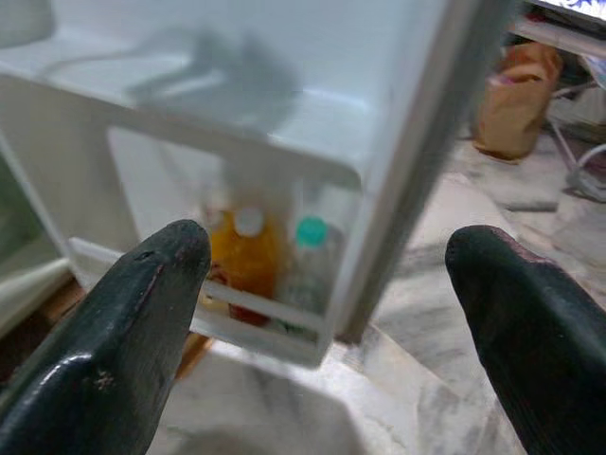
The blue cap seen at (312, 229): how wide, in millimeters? 30 millimeters wide.
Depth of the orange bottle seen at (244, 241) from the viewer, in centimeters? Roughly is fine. The depth is 40 centimeters.
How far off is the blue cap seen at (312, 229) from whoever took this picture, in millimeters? 372 millimeters, roughly.
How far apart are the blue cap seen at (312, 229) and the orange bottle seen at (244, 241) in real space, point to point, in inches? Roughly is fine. Just about 3 inches.
